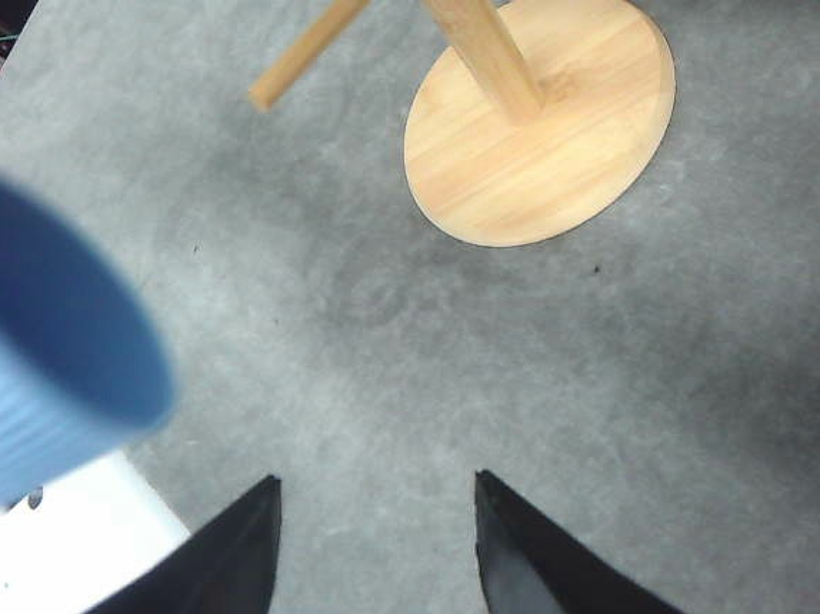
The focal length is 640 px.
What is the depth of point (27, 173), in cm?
66.5
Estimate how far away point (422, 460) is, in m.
0.342
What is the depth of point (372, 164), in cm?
41.7
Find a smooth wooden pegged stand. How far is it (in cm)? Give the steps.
Position in the image: (539, 117)
Endpoints: (407, 123), (667, 123)
Apparent size = 667 - 407 = 260 px
True size ≈ 14.9 cm
Distance = focal length * true size / apparent size = 640 * 14.9 / 260 = 36.7 cm
